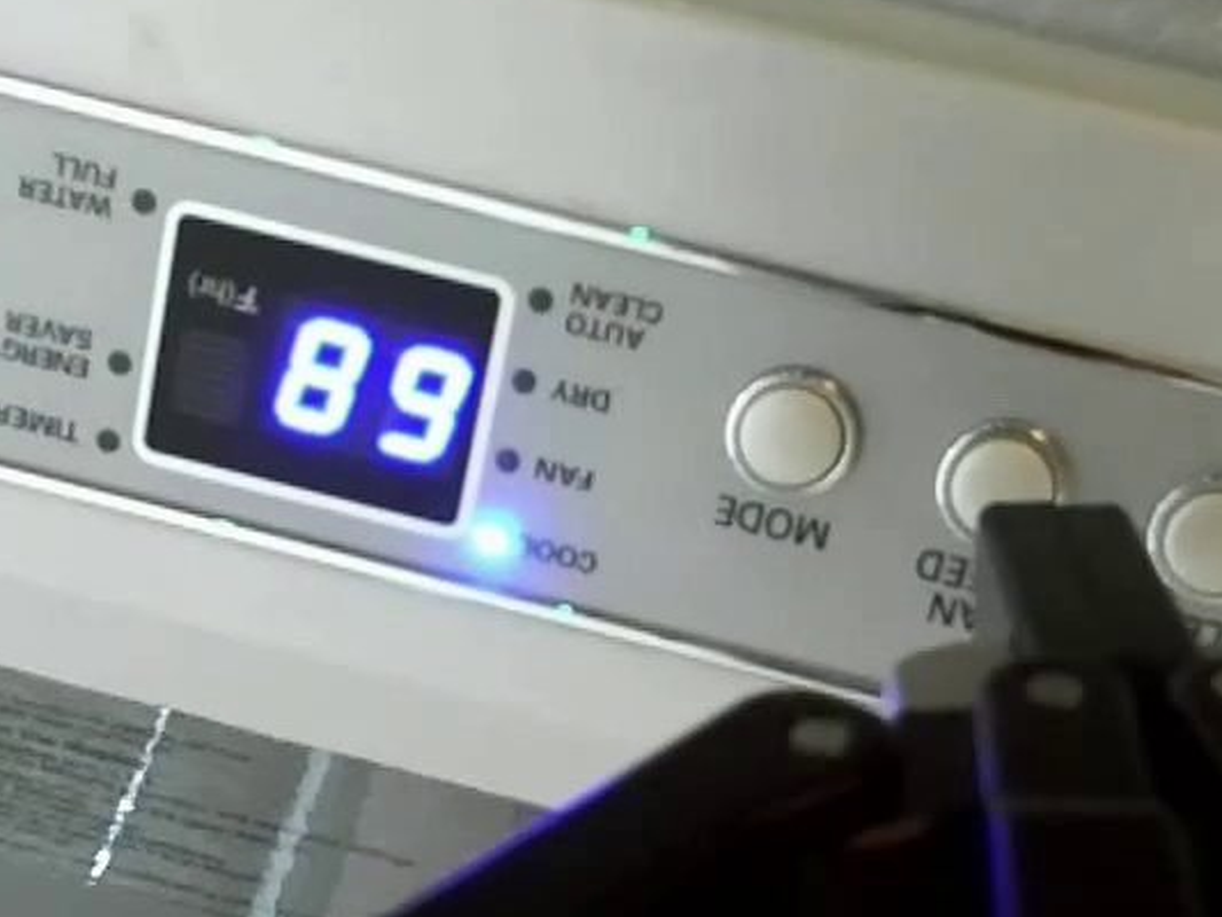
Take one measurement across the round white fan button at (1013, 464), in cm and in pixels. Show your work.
Physical span ≈ 1.5 cm
Edges: (938, 495), (1057, 448)
Span in pixels = √((1057 - 938)² + (495 - 448)²) = 128 px
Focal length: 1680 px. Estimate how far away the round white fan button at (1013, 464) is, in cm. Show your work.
Depth = focal length × physical span / span in pixels = 1680 × 1.5 / 128 = 19.7 cm
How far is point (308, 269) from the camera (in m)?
0.200
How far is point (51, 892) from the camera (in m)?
0.287
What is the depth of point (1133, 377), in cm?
19.5
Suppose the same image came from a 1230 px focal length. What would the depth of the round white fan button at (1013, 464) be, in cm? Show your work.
Depth = focal length × physical span / span in pixels = 1230 × 1.5 / 128 = 14.4 cm
